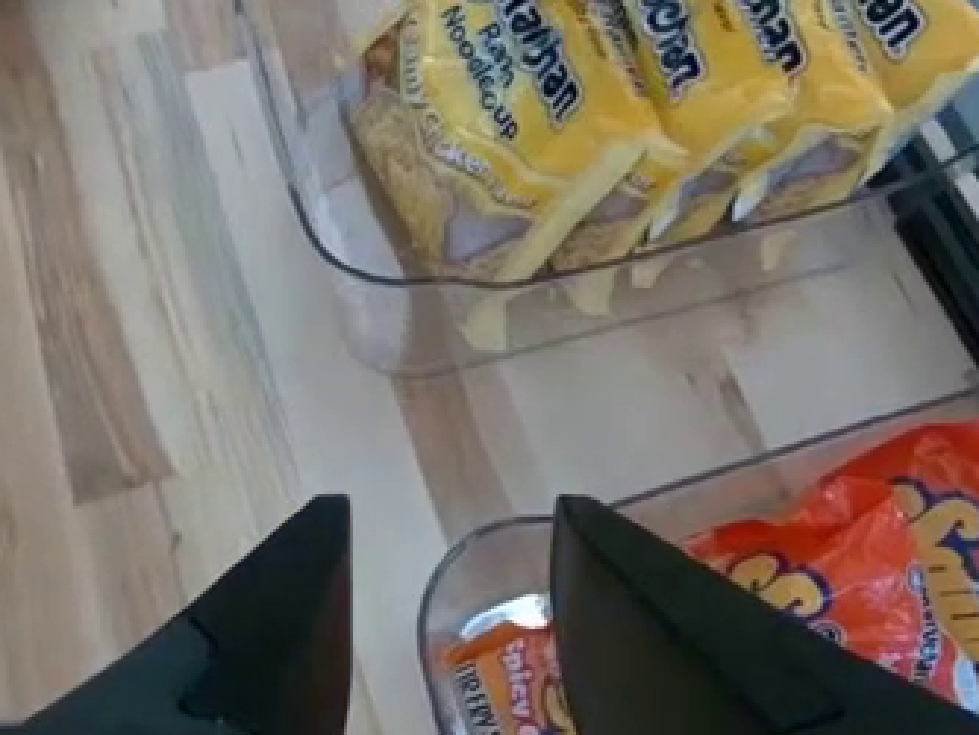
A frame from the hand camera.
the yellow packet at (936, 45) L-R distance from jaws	right 185 mm
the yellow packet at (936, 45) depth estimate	322 mm
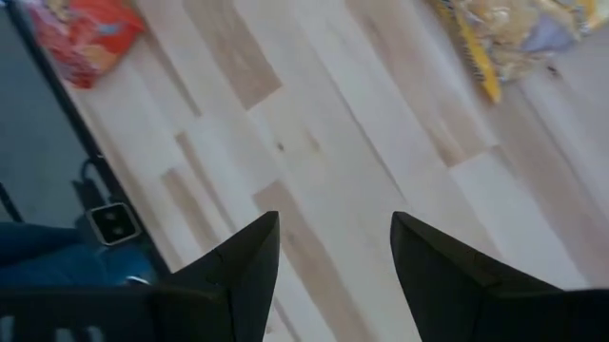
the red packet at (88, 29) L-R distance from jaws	left 232 mm
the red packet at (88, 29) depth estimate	303 mm
